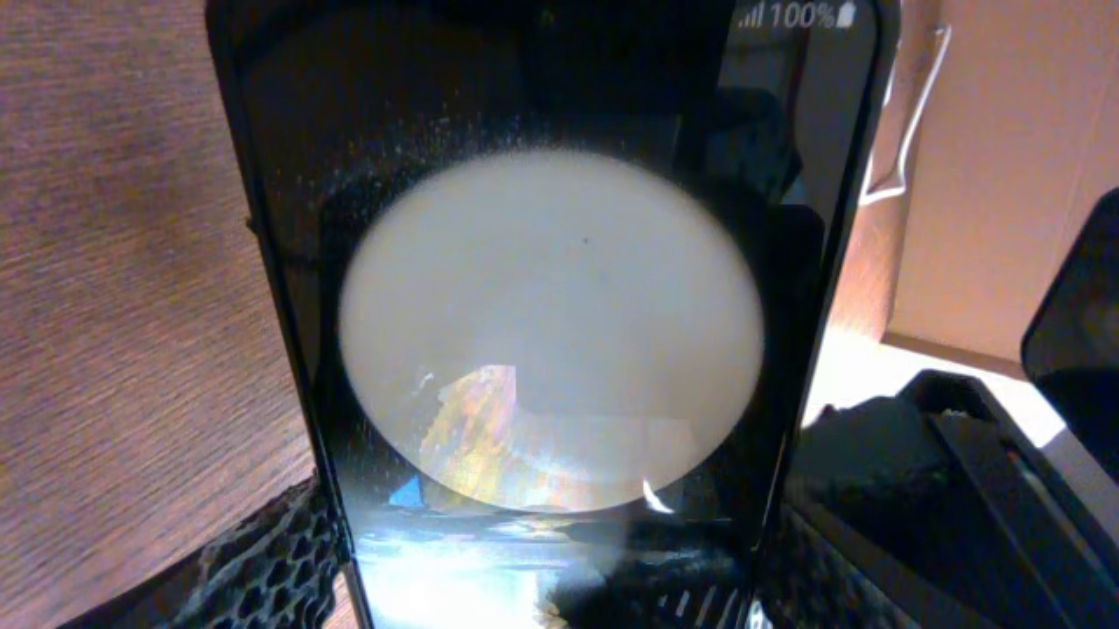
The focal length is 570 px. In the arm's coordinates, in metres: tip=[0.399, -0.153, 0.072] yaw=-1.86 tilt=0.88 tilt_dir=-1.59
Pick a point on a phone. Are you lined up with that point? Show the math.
Phone: at (551, 332)
Where the gripper would land if lowered vertically: (555, 517)
Gap right in the picture ≈ -0.006 m
Gap up in the picture ≈ 0.035 m
Picture right, in the arm's axes = (cos(yaw), sin(yaw)) = (cos(-1.86), sin(-1.86)) = (-0.285, -0.958)
Picture up, in the arm's axes = (-sin(yaw), cos(yaw)) = (0.958, -0.285)
Move = gap right · picture right + gap up · picture up = -0.006 · (-0.285, -0.958) + 0.035 · (0.958, -0.285) = (0.035, -0.004) m
New position = tip + move = (0.399, -0.153) + (0.035, -0.004) = (0.434, -0.157) m
Distance to move = √(0.035² + (-0.004)²) = 0.035 m
Lined up (within 0.02 m)? 0.035 ≥ 0.02, so no
